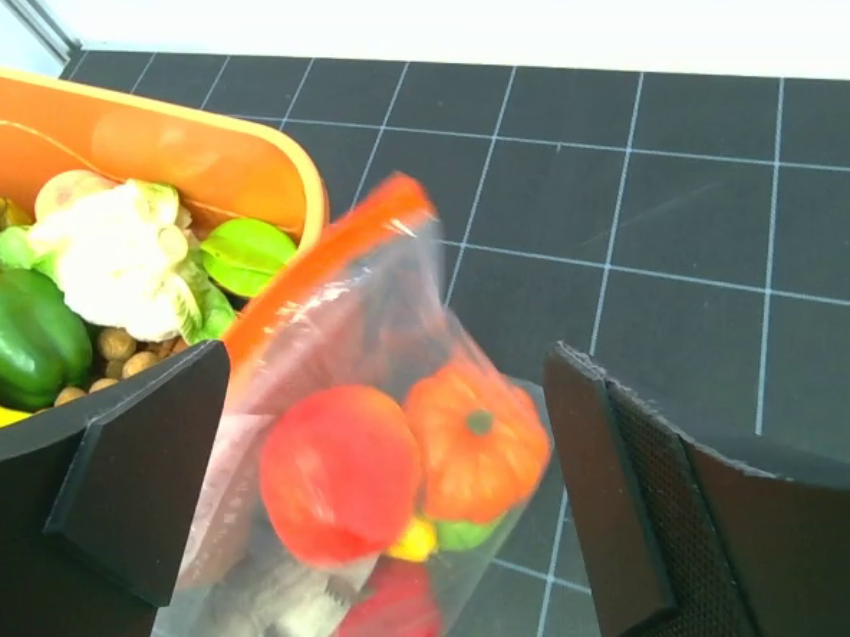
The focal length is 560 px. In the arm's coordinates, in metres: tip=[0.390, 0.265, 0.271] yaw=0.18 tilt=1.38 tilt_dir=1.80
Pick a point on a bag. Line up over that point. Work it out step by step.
Bag: pixel (379, 461)
Going straight down, the gripper lands at: (456, 462)
Offset right in the image ≈ -0.031 m
Offset up in the image ≈ -0.002 m
Image right, in the arm's axes = (cos(yaw), sin(yaw)) = (cos(0.18), sin(0.18)) = (0.984, 0.179)
Image up, in the arm's axes = (-sin(yaw), cos(yaw)) = (-0.179, 0.984)
Move = offset right * image right + offset up * image up = -0.031 * (0.984, 0.179) + (-0.002) * (-0.179, 0.984) = (-0.030, -0.008) m
Goal = tip + move = (0.390, 0.265) + (-0.030, -0.008) = (0.360, 0.257) m
Distance to move = sqrt((-0.030)^2 + (-0.008)^2) = 0.031 m
Lined up before the move (within 0.02 m)? 0.031 >= 0.02, so no
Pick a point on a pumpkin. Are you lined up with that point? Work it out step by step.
Pumpkin: pixel (474, 425)
Going straight down, the gripper lands at: (456, 462)
Offset right in the image ≈ 0.010 m
Offset up in the image ≈ 0.017 m
Image right, in the arm's axes = (cos(yaw), sin(yaw)) = (cos(0.18), sin(0.18)) = (0.984, 0.179)
Image up, in the arm's axes = (-sin(yaw), cos(yaw)) = (-0.179, 0.984)
Move = offset right * image right + offset up * image up = 0.010 * (0.984, 0.179) + 0.017 * (-0.179, 0.984) = (0.007, 0.019) m
Goal = tip + move = (0.390, 0.265) + (0.007, 0.019) = (0.397, 0.284) m
Distance to move = sqrt(0.007^2 + 0.019^2) = 0.02025 m
Lined up (within 0.02 m)? 0.02025 >= 0.02, so no
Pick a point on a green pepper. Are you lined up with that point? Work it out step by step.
Green pepper: pixel (15, 342)
Going straight down, the gripper lands at: (456, 462)
Offset right in the image ≈ -0.269 m
Offset up in the image ≈ 0.082 m
Image right, in the arm's axes = (cos(yaw), sin(yaw)) = (cos(0.18), sin(0.18)) = (0.984, 0.179)
Image up, in the arm's axes = (-sin(yaw), cos(yaw)) = (-0.179, 0.984)
Move = offset right * image right + offset up * image up = -0.269 * (0.984, 0.179) + 0.082 * (-0.179, 0.984) = (-0.279, 0.033) m
Goal = tip + move = (0.390, 0.265) + (-0.279, 0.033) = (0.111, 0.298) m
Distance to move = sqrt((-0.279)^2 + 0.033^2) = 0.281 m
Lined up (within 0.02 m)? 0.281 >= 0.02, so no
